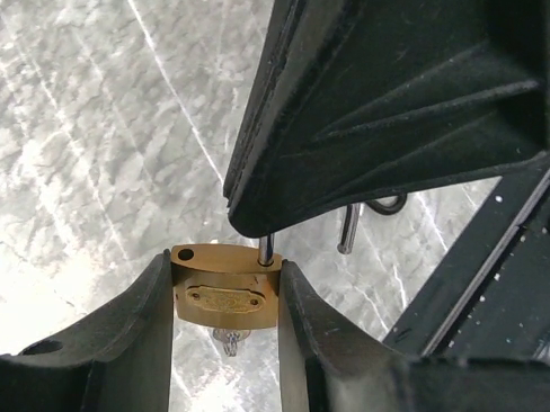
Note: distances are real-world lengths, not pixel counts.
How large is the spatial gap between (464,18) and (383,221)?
24.4 cm

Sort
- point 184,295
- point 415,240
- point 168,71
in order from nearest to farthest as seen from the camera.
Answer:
1. point 184,295
2. point 168,71
3. point 415,240

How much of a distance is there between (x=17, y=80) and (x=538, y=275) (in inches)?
15.49

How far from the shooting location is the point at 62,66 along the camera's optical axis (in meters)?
0.281

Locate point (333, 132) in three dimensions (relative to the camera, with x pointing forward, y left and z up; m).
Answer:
(0.100, -0.013, 0.016)

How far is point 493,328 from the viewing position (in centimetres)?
32.8

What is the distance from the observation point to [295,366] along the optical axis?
86 millimetres

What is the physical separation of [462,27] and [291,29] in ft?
0.111

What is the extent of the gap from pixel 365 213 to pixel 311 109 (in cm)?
23.2

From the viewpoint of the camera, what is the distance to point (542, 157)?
0.329ft

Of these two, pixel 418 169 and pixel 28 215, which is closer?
pixel 418 169

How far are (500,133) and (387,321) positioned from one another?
0.761 feet

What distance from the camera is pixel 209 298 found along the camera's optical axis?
0.146 meters

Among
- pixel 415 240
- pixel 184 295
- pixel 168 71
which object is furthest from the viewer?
pixel 415 240

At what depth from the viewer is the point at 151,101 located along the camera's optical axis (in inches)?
11.50

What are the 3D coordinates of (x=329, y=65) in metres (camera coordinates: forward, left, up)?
(0.084, -0.010, 0.026)

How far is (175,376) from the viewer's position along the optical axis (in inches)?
10.84

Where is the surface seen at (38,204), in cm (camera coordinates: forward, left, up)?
(26.8, 14.8, 0.1)

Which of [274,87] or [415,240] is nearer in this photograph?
[274,87]

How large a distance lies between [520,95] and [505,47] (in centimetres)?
1.3

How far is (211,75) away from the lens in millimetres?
304

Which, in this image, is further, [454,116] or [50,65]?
[50,65]

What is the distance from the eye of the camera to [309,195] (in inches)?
4.55
